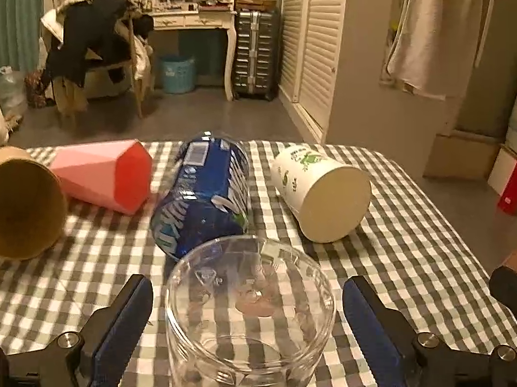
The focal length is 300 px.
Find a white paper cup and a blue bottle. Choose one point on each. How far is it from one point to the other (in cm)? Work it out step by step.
White paper cup: pixel (327, 194), depth ≈ 22.8 cm
Blue bottle: pixel (204, 193), depth ≈ 19.1 cm
Gap across the image ≈ 8.9 cm
Depth gap = 22.8 − 19.1 = 3.7 cm
Distance = √(gap across the image² + depth gap²) = √(8.9² + 3.7²) = 9.6 cm
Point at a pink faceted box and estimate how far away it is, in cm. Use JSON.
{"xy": [109, 175], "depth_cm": 23.3}
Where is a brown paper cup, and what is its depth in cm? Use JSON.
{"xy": [18, 203], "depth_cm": 24.1}
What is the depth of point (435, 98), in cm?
117.9
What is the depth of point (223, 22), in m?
1.91
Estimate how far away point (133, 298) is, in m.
0.09
